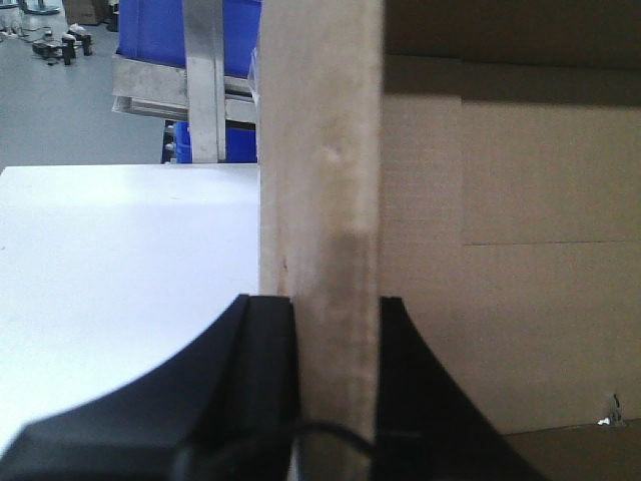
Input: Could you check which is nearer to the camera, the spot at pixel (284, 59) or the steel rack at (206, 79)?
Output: The spot at pixel (284, 59) sits closer.
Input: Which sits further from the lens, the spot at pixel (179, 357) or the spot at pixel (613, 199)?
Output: The farther one is the spot at pixel (613, 199).
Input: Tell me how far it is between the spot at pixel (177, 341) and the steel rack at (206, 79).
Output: Estimated: 40.9 centimetres.
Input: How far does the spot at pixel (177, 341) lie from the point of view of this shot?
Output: Close to 52.4 centimetres.
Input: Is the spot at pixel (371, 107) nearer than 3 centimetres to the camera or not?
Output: no
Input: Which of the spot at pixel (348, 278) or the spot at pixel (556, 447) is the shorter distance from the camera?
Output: Pretty sure it's the spot at pixel (348, 278).
